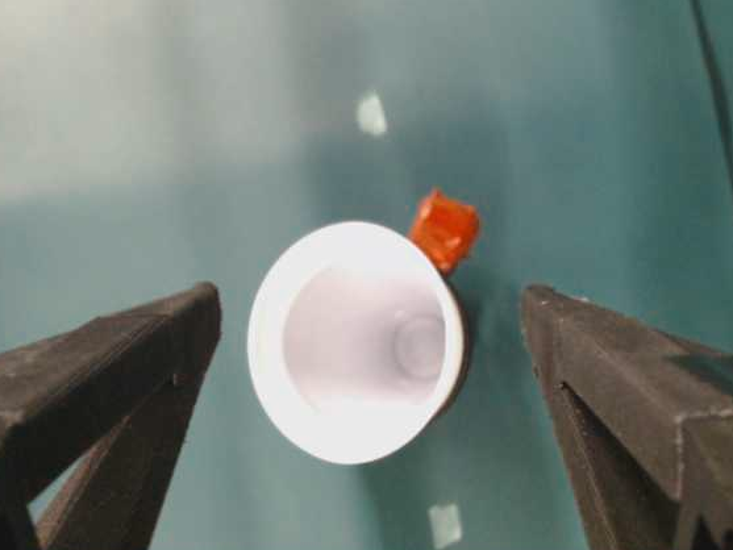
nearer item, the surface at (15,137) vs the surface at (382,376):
The surface at (382,376)
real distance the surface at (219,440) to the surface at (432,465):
96 mm
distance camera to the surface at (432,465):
358 mm
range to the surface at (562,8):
375 mm
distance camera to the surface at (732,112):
362 mm
